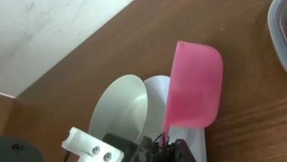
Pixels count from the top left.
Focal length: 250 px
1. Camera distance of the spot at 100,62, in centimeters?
I'd say 63.4 centimeters.
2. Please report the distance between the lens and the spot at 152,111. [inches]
Roughly 12.1 inches from the viewpoint.
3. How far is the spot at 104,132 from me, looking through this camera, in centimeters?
38.1 centimeters from the camera.
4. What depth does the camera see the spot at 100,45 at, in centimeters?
Estimated at 67.5 centimeters.
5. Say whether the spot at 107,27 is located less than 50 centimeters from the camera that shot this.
Nope.
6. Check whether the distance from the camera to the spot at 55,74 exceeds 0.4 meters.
Yep.
